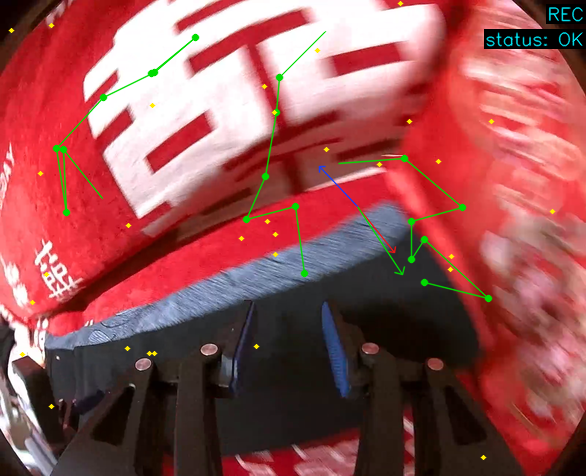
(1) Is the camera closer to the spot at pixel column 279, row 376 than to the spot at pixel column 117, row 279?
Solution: yes
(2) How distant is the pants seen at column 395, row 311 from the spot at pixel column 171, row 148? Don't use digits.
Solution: twenty-two centimetres
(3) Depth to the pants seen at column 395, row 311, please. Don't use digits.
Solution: fourteen centimetres
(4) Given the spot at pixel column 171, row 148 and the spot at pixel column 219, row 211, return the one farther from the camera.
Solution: the spot at pixel column 219, row 211
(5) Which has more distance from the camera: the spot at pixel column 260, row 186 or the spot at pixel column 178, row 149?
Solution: the spot at pixel column 260, row 186
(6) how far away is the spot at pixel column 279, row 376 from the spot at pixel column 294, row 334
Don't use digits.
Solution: three centimetres
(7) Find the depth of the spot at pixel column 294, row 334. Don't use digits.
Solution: sixteen centimetres
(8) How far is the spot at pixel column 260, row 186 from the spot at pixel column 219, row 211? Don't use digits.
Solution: five centimetres
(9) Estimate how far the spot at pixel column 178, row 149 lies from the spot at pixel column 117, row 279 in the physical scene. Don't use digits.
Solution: twenty-six centimetres
